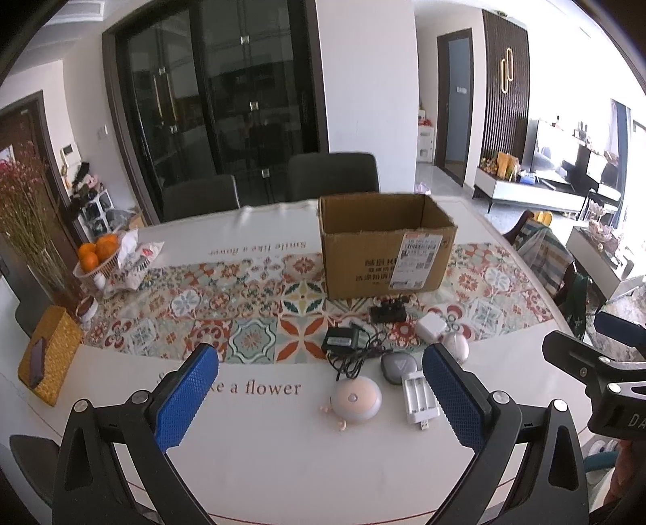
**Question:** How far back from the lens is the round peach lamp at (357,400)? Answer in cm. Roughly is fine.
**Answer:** 30

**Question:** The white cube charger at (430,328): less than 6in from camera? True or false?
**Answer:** false

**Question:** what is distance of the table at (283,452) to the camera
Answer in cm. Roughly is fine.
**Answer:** 28

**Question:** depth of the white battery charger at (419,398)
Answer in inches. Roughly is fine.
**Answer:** 12

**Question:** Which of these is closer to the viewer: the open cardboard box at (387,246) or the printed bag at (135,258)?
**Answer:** open cardboard box

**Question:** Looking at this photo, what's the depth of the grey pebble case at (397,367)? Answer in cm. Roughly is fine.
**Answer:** 34

